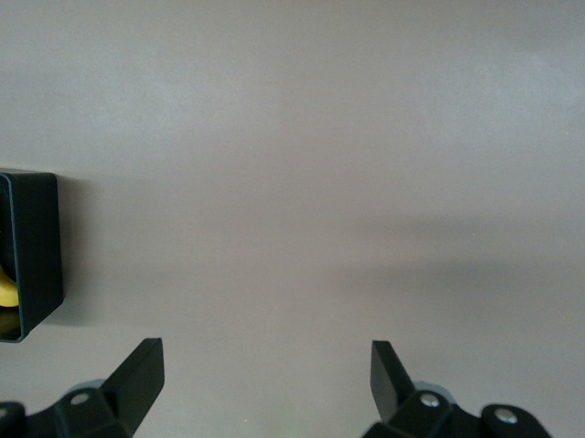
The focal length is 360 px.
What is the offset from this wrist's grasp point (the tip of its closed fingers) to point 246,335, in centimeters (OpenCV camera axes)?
(-7.0, 13.2, 42.5)

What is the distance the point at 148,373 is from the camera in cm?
13.5

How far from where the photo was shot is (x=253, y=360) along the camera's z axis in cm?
59.8

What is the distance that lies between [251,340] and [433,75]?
49.9 cm

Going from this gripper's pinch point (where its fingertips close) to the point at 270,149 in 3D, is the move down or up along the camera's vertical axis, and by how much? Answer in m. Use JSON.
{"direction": "up", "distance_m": 0.166}

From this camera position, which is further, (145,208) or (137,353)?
(145,208)

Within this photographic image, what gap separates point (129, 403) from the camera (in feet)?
0.392

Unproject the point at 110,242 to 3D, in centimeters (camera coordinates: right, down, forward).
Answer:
(-29.5, 3.5, 56.3)

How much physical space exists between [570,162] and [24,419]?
664 millimetres

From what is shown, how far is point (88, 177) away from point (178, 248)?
17.6 cm

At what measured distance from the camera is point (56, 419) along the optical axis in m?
0.099

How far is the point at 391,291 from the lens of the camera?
56.9 cm

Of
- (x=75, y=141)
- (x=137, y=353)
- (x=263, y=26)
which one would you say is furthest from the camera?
(x=75, y=141)

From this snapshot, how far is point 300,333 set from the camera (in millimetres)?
586

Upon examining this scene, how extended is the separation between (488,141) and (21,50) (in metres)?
0.696

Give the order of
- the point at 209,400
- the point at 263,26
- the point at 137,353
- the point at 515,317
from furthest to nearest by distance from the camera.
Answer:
the point at 209,400 > the point at 515,317 > the point at 263,26 > the point at 137,353

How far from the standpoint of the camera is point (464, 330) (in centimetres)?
58.0

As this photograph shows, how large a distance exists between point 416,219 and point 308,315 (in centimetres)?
23.1

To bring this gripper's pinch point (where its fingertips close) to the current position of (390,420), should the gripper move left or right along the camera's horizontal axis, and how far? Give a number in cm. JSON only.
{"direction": "right", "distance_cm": 3.7}

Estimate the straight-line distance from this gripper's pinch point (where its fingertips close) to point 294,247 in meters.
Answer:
0.395

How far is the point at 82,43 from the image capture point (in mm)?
505

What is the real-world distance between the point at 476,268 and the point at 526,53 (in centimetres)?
32.2

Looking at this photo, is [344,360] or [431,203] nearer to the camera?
[431,203]

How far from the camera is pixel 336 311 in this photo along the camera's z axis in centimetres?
57.7

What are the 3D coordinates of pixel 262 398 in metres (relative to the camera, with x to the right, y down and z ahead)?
(-0.056, 0.310, 0.612)

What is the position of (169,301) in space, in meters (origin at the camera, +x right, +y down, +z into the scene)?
(-0.206, 0.134, 0.580)

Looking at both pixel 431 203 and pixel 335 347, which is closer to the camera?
pixel 431 203
